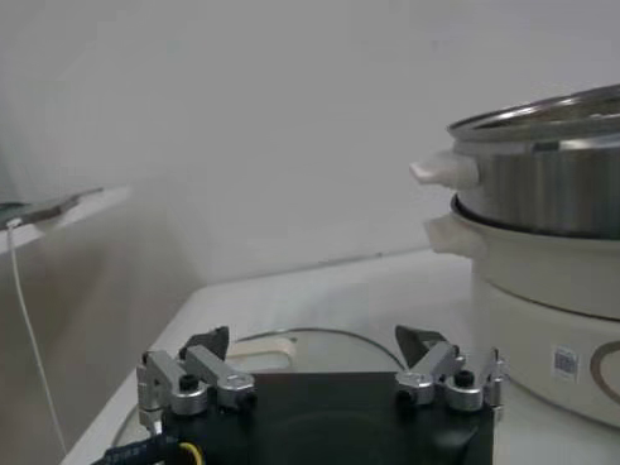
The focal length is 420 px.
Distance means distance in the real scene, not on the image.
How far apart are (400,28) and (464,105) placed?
0.504ft

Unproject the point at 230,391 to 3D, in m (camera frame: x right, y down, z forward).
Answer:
(-0.031, 0.061, 0.158)

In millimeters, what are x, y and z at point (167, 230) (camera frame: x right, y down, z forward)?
(-260, -3, 742)

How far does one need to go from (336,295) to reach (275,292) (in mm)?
108

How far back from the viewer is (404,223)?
71.8 cm

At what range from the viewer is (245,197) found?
720 millimetres

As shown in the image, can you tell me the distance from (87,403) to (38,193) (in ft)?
1.483

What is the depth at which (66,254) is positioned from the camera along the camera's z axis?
2.511 feet

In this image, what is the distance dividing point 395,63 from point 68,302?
742 mm

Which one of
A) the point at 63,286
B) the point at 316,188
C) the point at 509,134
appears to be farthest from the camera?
the point at 63,286

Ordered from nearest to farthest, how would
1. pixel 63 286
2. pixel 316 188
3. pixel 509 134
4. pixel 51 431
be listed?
pixel 509 134
pixel 316 188
pixel 63 286
pixel 51 431

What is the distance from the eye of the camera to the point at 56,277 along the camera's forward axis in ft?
2.555

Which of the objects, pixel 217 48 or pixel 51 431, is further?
pixel 51 431

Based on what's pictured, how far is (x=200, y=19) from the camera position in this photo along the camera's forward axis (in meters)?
0.646

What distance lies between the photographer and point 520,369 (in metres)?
0.338

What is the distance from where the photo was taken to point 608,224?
254 millimetres

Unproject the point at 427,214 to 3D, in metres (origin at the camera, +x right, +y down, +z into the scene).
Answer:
(0.198, -0.031, 0.711)

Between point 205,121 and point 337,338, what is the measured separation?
1.385 ft

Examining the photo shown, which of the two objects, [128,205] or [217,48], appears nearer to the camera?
[217,48]

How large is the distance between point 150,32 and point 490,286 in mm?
625

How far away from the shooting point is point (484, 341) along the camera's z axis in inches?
15.19

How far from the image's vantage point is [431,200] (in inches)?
27.74

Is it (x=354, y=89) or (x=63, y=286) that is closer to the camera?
(x=354, y=89)
